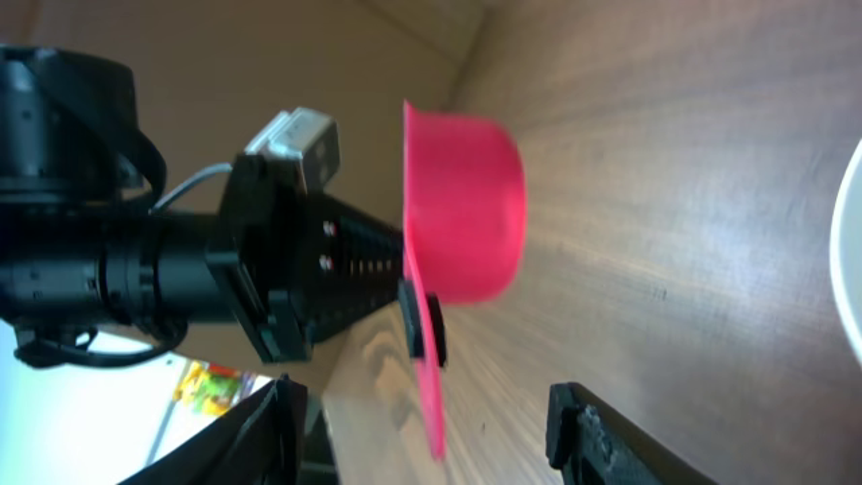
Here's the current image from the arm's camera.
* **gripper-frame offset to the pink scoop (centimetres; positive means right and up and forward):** [+0.6, +0.6, +6.6]
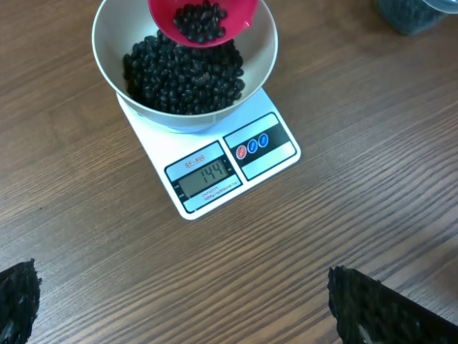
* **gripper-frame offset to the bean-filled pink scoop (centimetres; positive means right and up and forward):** [+1.7, +7.1, +23.9]
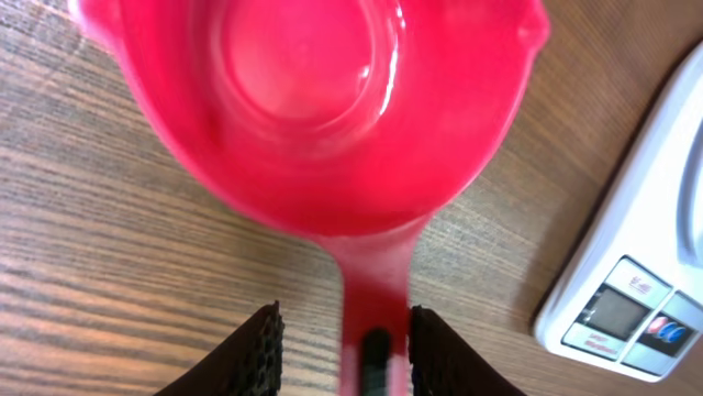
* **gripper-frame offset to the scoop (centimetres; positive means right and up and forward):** [-0.6, +4.9, +4.2]
